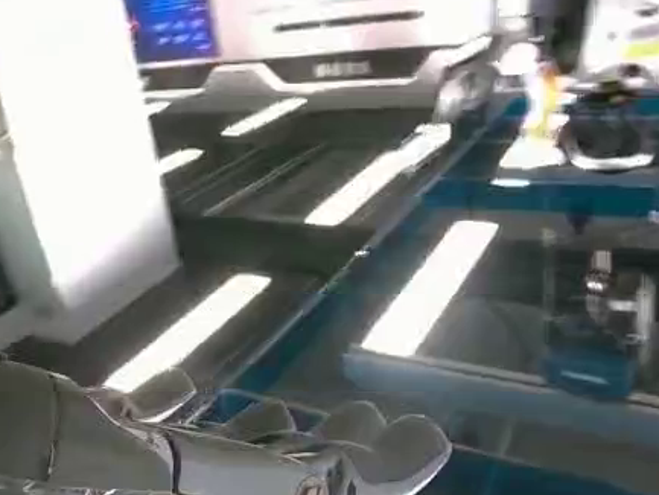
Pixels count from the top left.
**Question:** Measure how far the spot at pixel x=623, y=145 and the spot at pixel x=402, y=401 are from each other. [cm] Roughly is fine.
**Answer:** ~129 cm

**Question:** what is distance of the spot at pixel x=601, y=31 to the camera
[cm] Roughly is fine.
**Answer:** ~172 cm

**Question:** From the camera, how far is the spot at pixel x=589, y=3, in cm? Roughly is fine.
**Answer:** ~171 cm

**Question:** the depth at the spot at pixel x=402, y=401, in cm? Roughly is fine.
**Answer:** ~267 cm

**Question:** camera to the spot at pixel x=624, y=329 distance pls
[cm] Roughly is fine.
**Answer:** ~207 cm

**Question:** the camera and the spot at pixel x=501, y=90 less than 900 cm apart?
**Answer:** Yes

